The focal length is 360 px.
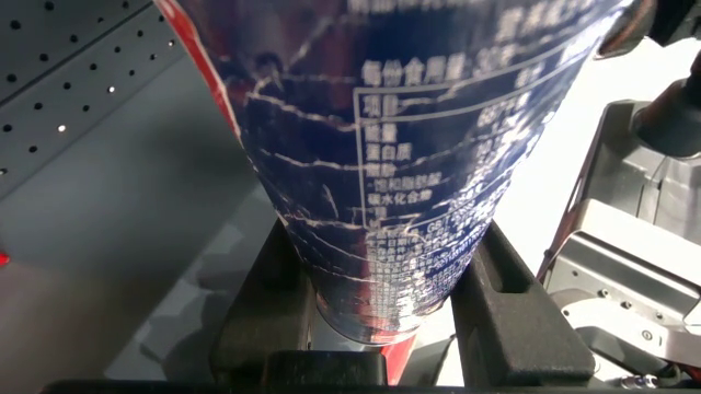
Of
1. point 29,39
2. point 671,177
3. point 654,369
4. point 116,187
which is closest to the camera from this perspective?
point 29,39

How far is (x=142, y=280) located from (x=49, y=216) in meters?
0.08

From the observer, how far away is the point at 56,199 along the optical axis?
232 millimetres

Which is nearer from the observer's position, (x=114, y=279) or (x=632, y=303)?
(x=114, y=279)

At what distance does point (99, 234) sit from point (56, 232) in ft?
0.08

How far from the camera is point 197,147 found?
0.27 metres

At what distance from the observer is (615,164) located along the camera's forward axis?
429 millimetres

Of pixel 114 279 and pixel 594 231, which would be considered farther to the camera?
pixel 594 231

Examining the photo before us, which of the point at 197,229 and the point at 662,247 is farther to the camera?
the point at 662,247

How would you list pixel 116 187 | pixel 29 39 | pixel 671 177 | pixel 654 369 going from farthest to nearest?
pixel 671 177, pixel 654 369, pixel 116 187, pixel 29 39

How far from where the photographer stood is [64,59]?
225 mm

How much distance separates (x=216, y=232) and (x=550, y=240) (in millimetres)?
388

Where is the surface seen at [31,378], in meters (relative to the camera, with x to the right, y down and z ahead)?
(-0.167, 0.092, 0.186)

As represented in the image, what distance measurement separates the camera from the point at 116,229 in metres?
0.23

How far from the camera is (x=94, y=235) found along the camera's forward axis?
0.23m

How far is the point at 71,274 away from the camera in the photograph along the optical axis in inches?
8.42

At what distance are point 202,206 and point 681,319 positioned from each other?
0.47 metres

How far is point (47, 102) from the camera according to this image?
0.743ft

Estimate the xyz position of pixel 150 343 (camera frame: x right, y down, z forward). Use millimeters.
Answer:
(-114, 81, 202)

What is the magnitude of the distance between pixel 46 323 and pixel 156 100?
0.563 ft

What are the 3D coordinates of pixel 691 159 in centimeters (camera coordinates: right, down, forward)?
(40.5, -5.1, 42.0)

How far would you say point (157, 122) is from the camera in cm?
27.3

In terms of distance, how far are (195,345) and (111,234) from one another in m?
0.09
